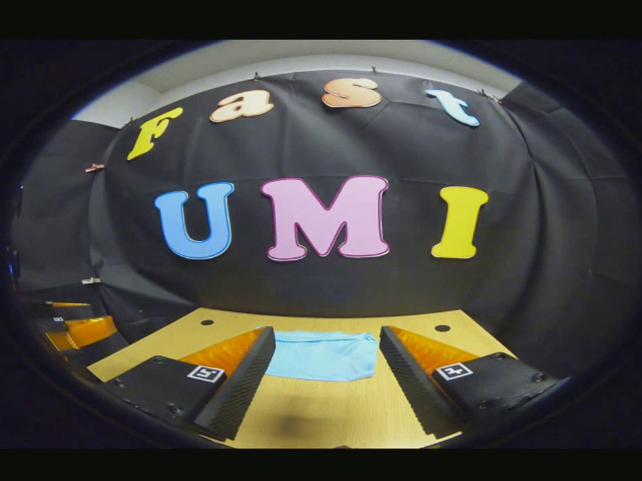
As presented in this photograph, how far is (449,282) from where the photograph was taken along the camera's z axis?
0.63 m

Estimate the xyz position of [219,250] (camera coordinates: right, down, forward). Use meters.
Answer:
(-0.329, 0.032, 0.593)

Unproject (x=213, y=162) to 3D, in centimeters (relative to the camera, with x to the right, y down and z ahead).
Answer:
(-33.1, -28.5, 51.0)

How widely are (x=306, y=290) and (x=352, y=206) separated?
1.112ft

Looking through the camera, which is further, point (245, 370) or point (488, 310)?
point (488, 310)

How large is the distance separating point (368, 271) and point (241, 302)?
477mm

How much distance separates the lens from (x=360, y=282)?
2.097 feet

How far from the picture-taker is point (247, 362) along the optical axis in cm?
8.3

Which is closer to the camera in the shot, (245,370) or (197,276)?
(245,370)

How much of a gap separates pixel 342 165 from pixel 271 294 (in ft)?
1.72

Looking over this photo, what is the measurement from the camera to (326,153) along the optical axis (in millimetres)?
503

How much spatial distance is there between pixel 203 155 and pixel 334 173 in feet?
1.39

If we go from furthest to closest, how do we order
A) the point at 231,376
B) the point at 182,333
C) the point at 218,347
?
the point at 182,333 → the point at 218,347 → the point at 231,376

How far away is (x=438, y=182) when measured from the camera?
1.664ft

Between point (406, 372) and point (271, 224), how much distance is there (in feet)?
1.77

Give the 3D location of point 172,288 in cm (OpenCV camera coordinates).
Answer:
(-58.2, 19.6, 59.5)

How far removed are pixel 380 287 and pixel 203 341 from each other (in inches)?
26.21

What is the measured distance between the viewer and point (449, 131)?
1.441 feet

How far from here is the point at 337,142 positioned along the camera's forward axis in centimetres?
49.2

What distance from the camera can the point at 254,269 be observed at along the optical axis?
2.033ft

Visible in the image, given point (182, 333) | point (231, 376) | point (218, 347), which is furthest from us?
point (182, 333)

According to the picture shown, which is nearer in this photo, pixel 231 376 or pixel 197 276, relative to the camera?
pixel 231 376

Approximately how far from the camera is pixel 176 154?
49.3 centimetres
